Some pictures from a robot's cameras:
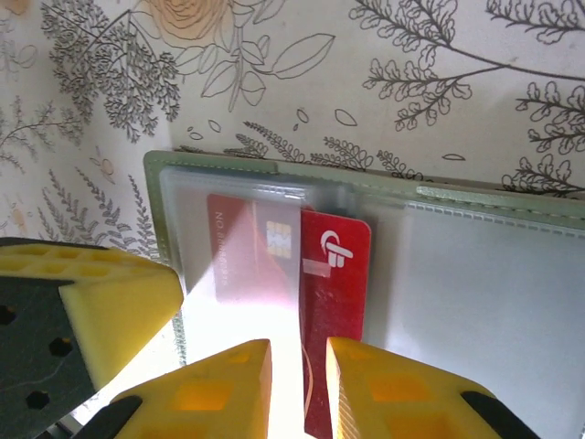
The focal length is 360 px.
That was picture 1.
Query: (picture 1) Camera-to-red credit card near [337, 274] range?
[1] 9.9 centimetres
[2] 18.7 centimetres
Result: 1
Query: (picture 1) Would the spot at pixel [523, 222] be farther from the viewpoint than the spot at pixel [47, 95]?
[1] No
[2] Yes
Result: 1
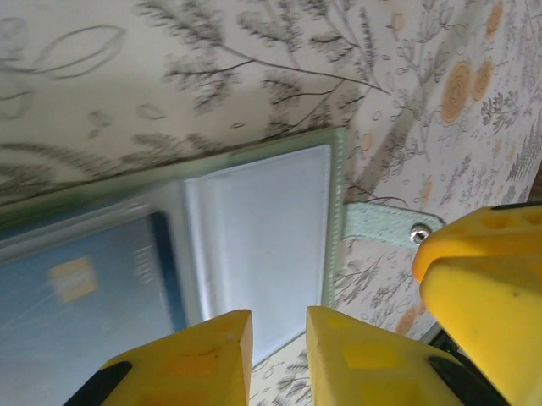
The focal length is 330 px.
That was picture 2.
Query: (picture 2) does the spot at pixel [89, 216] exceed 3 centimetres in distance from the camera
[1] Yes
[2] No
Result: 1
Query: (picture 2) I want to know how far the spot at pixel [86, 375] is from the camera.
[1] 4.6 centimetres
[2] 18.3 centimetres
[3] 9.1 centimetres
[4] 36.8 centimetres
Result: 3
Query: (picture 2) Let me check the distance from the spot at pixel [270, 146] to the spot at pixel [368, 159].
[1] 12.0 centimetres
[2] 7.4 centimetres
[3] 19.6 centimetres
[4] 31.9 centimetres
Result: 2
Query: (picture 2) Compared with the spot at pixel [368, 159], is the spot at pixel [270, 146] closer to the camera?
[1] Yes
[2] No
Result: 1
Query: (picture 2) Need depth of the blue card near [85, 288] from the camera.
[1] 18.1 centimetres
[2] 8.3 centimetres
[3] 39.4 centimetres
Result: 2
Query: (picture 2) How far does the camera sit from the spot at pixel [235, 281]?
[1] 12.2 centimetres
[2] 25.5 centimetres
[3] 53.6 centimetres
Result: 1
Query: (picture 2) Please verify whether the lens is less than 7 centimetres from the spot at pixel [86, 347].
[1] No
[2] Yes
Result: 1
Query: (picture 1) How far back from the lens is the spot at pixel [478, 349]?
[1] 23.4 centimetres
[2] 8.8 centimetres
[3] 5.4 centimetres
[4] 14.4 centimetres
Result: 2
